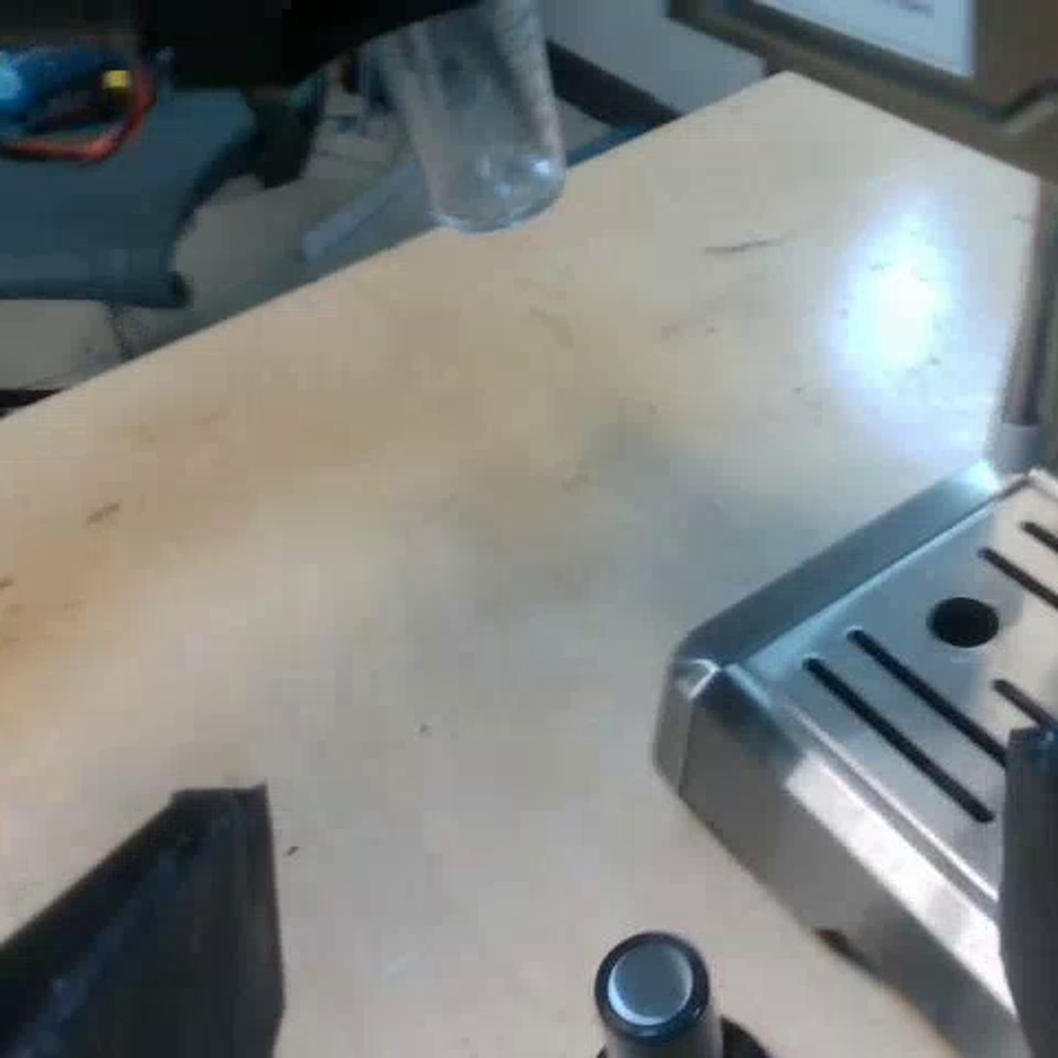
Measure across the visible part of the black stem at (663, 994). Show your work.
True span ≈ 2.5 cm
Endpoints: (594, 994), (713, 994)
Span in the image = 713 - 594 = 119 px
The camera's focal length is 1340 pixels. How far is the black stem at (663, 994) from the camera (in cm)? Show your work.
Distance = focal length × true span / span in the image = 1340 × 2.5 / 119 = 28.2 cm
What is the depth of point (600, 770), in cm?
41.4
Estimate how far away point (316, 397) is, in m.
0.581
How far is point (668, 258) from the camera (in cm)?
62.5
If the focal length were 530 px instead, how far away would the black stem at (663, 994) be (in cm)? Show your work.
Distance = focal length × true span / span in the image = 530 × 2.5 / 119 = 11.1 cm
